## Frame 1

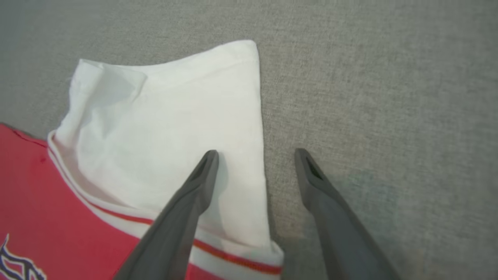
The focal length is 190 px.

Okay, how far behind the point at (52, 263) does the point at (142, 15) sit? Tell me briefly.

0.051 metres farther.

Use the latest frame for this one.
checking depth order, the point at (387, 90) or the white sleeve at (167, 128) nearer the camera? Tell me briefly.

The point at (387, 90) is closer.

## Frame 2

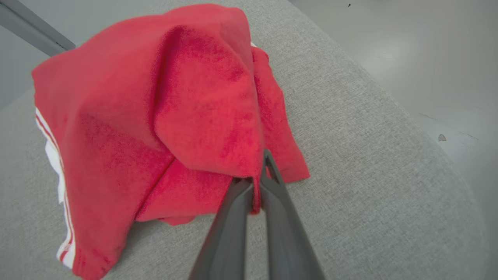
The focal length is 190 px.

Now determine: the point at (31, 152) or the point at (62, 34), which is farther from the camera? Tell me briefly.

The point at (62, 34), by depth.

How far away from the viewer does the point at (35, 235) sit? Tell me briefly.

0.143 metres or so.

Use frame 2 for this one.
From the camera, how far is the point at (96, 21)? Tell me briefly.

Looks like 0.213 metres.

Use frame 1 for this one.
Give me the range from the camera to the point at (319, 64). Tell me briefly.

0.108 metres from the camera.

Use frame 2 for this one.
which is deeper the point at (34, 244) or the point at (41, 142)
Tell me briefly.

The point at (41, 142) is the farther one.

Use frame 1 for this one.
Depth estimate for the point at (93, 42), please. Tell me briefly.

Roughly 0.165 metres.

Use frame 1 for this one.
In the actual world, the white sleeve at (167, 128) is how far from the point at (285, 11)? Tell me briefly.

I get 0.108 metres.

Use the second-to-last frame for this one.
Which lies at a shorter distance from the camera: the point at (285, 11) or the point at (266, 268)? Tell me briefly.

That's the point at (266, 268).

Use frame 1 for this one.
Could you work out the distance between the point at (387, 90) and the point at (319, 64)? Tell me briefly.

Approximately 0.037 metres.

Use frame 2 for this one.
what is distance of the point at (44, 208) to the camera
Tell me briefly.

About 0.149 metres from the camera.

